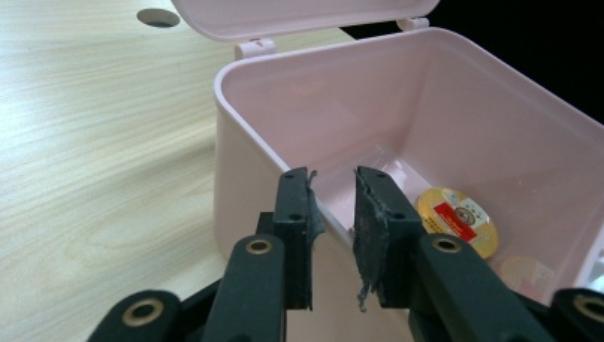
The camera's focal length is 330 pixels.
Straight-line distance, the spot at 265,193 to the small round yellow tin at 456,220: 19 centimeters.
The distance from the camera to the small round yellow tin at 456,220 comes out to 27 centimeters.
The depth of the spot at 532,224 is 25 centimeters.
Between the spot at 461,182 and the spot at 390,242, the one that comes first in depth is the spot at 390,242.
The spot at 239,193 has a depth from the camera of 17 centimeters.
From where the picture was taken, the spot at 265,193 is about 14 centimeters away.
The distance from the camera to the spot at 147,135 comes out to 28 centimeters.
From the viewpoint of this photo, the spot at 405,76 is 28 centimeters away.
